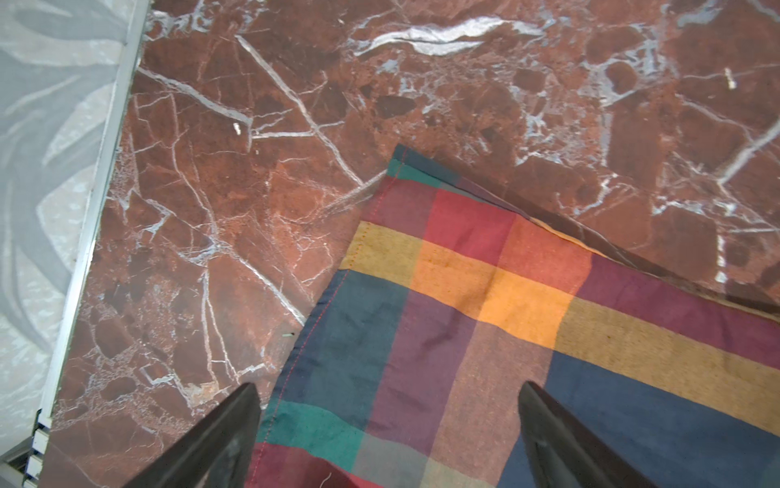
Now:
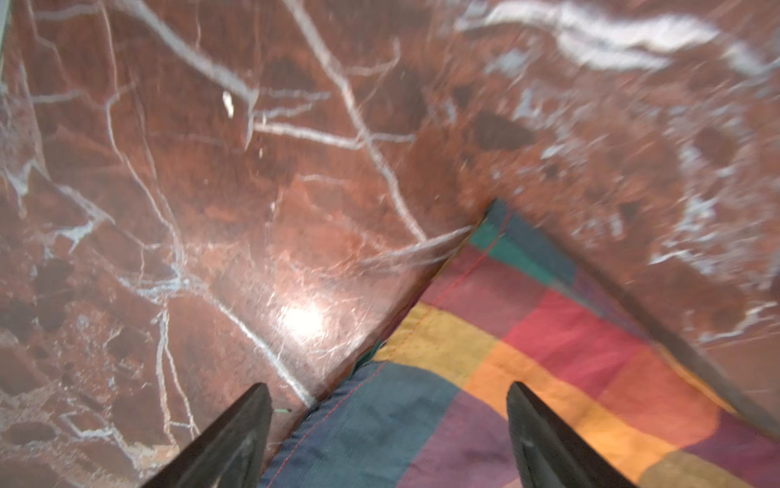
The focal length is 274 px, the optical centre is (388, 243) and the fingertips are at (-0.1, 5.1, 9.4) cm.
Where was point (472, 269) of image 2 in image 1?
[389, 189]
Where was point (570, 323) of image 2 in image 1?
[458, 209]
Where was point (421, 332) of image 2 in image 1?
[368, 243]
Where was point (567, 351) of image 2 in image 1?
[466, 233]
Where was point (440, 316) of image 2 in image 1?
[378, 229]
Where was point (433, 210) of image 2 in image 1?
[364, 163]
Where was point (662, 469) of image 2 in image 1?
[571, 320]
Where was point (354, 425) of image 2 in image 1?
[338, 333]
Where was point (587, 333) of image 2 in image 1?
[473, 214]
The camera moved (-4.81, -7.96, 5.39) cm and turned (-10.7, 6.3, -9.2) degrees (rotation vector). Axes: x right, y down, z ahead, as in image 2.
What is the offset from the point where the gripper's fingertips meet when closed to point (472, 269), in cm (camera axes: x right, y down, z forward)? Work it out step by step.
Match in image 1: (389, 189)
Lens distortion: small
Corrected for the turn = (389, 189) rotated by (10.7, -6.3, 9.2) degrees = (371, 131)
Parallax in y = 131 − 269 = -138 px
Pixels from centre = 131 − 243 = -112 px
Depth = (focal length × move down − pixels from centre × move ahead) ÷ parallax = (274 × (-7.96) − (-112) × 5.39) ÷ (-138) = (-2181.04 − (-603.68)) ÷ (-138) = -1577.36 ÷ (-138) = 11.4 cm
Right of the camera = (x − centre x) × depth ÷ focal length = (472 − 388) × 11.4 ÷ 274 = 3.5 cm
Down from the camera = (y − centre y) × depth ÷ focal length = (269 − 243) × 11.4 ÷ 274 = 1.1 cm
From the fingertips = (right, down, depth) − fingertips = (3.5, 1.1, 11.4) − (-0.1, 5.1, 9.4) = (3.6, -4.0, 2.0) cm
Would closing now pinch that exact spot? no
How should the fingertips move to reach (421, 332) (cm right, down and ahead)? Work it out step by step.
Match in image 1: (368, 243)
Lens distortion: small
Corrected for the turn = (368, 243) rotated by (10.7, -6.3, 9.2) degrees = (341, 185)
Parallax in y = 185 − 332 = -147 px
Pixels from centre = 185 − 243 = -58 px
Depth = (focal length × move down − pixels from centre × move ahead) ÷ parallax = (274 × (-7.96) − (-58) × 5.39) ÷ (-147) = (-2181.04 − (-312.62)) ÷ (-147) = -1868.42 ÷ (-147) = 12.7 cm
Right of the camera ≈ 1.5 cm
Down from the camera ≈ 3.9 cm
From the fingertips = (right, down, depth) − fingertips = (1.5, 3.9, 12.7) − (-0.1, 5.1, 9.4) = (1.6, -1.2, 3.3) cm
Would closing now pinch that exact spot? no
